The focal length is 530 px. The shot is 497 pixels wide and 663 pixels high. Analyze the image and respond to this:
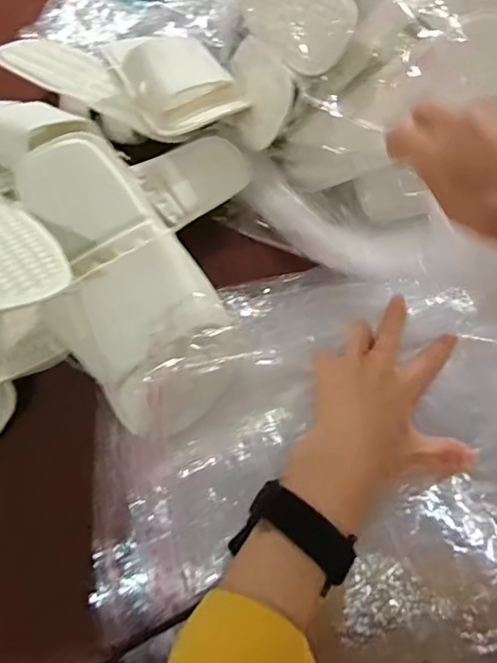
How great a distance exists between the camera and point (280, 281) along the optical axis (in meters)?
0.513

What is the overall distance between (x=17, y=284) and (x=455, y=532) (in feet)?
1.132

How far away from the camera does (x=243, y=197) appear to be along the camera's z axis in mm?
559

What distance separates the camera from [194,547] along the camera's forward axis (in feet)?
1.365

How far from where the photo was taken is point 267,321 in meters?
0.472

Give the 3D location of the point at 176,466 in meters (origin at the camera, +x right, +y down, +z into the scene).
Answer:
(-0.048, 0.089, 0.423)

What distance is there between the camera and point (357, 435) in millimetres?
365

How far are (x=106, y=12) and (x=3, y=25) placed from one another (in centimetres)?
28.6

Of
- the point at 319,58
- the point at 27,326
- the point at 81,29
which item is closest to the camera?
the point at 27,326

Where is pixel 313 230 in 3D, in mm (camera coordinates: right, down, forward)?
(62, -96, 491)

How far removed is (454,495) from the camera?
40.9 cm

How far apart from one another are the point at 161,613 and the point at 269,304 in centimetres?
22.8

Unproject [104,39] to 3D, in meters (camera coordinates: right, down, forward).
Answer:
(-0.207, -0.414, 0.714)

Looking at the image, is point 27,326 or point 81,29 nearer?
point 27,326

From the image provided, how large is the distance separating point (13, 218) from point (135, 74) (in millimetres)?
224

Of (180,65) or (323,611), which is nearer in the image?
(323,611)

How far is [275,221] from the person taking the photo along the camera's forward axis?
0.519m

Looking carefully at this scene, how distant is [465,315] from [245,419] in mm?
209

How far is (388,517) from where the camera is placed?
0.401 metres

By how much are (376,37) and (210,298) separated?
1.075 feet

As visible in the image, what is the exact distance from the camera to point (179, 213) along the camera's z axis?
1.764ft

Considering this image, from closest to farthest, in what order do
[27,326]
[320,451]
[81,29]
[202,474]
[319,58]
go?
[320,451] < [202,474] < [27,326] < [319,58] < [81,29]

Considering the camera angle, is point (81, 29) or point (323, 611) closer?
point (323, 611)
